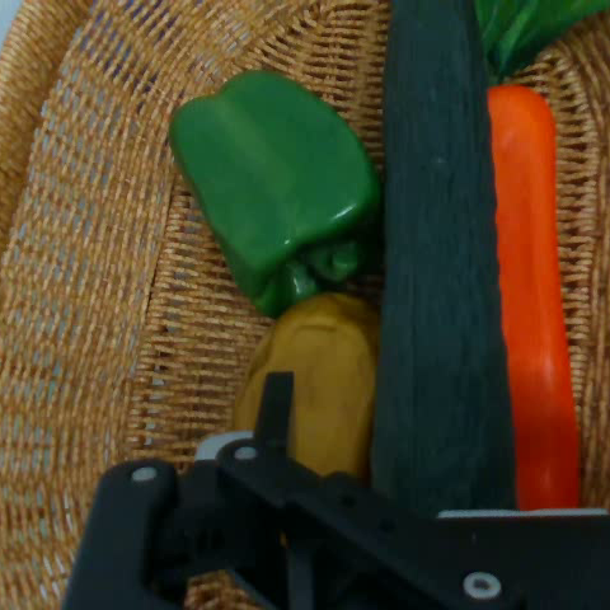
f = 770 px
Q: From this photo, how wide is the green pepper located at (281, 177)?
A: 57 millimetres.
Q: what is distance of the green pepper located at (281, 177) to the camera
A: 251 millimetres.
Q: What does the green pepper located at (281, 177) measure lengthwise?
A: 81 millimetres.
Q: How far are the green pepper located at (281, 177) and the carrot located at (524, 145) from each other?
A: 83 millimetres.
